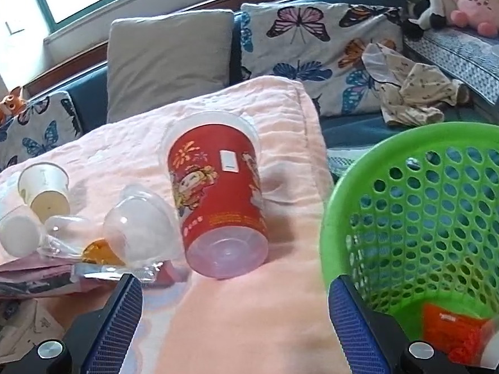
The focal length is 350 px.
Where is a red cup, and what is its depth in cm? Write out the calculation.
Pixel: (211, 150)
Edges: (174, 198), (260, 190)
Apparent span = sqrt((260 - 174)^2 + (198 - 190)^2) = 86 px
Real span: about 6.1 cm
Depth = focal length * real span / apparent span = 350 * 6.1 / 86 = 24.8 cm
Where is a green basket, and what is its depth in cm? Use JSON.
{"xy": [480, 220], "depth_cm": 30.3}
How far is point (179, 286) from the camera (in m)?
0.25
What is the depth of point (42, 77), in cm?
159.2
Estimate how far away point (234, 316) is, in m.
0.21
